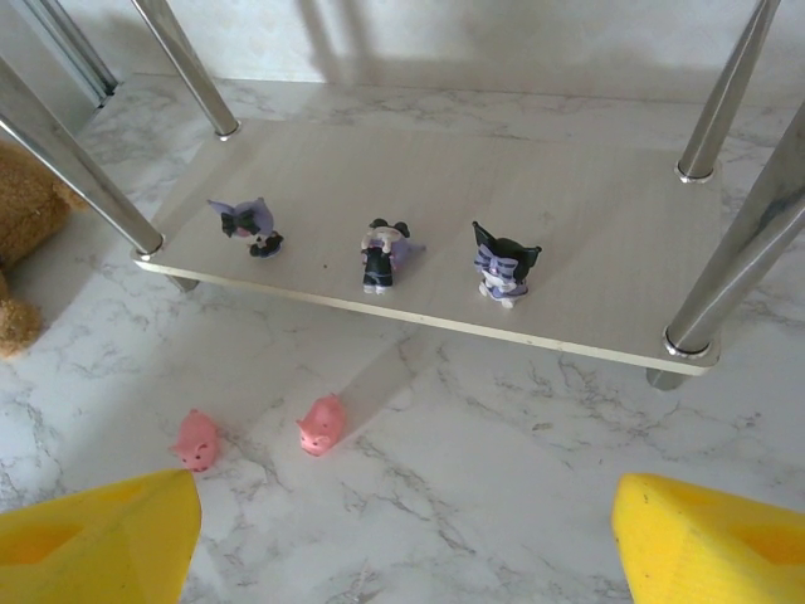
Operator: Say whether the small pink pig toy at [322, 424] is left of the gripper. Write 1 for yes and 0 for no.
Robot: 1
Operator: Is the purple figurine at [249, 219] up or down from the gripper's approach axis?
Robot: down
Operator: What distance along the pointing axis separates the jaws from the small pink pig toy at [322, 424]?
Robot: approx. 24.8 cm
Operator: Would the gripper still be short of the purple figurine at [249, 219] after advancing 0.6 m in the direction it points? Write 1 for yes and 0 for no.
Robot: 0
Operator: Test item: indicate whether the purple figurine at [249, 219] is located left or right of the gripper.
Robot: left
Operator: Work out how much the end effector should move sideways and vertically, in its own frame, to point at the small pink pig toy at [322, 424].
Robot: left by 6.7 cm, down by 17.8 cm
